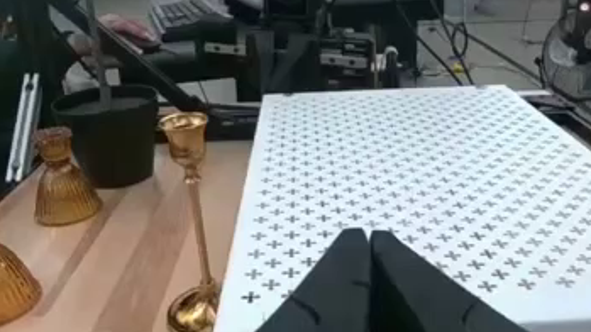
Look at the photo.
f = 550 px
[request] Quick check: is the white perforated tray at (441, 165) left or right of the hand in the frame?
[reply] Right.
[request] which way from the brass holder at (192, 309) is the gripper in the image, left or right?
[reply] Right.
[request] Using the white perforated tray at (441, 165) as the origin, is the brass holder at (192, 309) up or down along the image's vertical axis?
[reply] Down.
